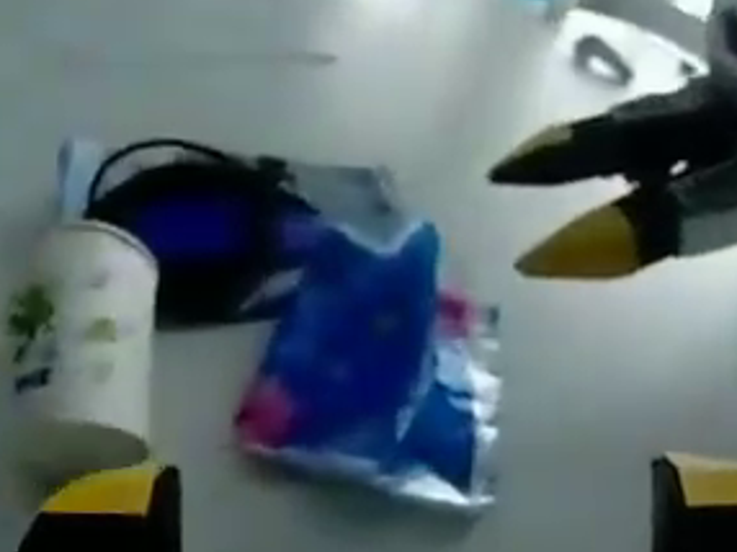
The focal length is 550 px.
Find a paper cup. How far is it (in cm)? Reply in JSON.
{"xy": [81, 323], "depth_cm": 15.9}
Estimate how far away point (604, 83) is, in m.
0.844
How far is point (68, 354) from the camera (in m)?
0.150
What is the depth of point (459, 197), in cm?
40.9
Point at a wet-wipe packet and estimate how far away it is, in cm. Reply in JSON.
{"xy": [374, 390], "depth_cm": 21.9}
